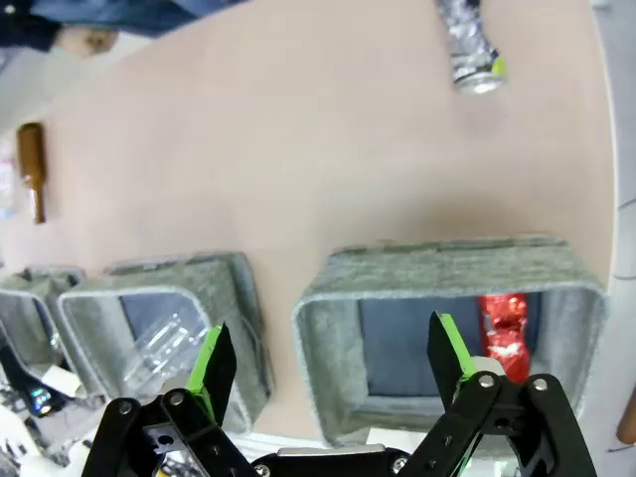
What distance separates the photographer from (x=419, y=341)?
1.307ft

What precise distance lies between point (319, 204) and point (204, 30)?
269 millimetres

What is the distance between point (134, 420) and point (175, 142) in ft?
1.37

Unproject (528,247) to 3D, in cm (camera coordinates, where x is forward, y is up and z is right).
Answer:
(32.1, -0.3, 21.0)

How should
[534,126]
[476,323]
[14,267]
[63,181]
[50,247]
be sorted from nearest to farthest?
[534,126]
[476,323]
[63,181]
[50,247]
[14,267]

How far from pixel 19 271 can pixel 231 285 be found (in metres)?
0.66

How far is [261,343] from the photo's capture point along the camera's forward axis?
0.46 meters

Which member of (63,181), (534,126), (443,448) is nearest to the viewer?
(443,448)

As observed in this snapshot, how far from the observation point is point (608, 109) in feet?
0.90

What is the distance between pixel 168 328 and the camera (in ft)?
1.68

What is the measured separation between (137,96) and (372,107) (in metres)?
0.33

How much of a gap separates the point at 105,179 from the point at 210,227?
0.21 metres

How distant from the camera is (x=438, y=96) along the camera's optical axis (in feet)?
1.10

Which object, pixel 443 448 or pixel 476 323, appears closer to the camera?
pixel 443 448

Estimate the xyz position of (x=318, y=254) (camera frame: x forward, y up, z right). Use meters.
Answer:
(0.417, -0.011, 0.001)

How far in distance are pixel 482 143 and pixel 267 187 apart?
242 mm

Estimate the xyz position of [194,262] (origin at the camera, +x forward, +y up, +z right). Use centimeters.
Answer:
(45.2, -2.3, -16.0)

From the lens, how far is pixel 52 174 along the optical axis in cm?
53.5

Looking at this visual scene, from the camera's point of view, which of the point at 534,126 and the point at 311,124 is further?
the point at 311,124

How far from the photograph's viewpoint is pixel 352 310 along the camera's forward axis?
400mm

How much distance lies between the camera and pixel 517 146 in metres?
0.32

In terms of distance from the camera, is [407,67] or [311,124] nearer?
[407,67]

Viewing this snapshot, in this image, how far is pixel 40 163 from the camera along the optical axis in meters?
0.52
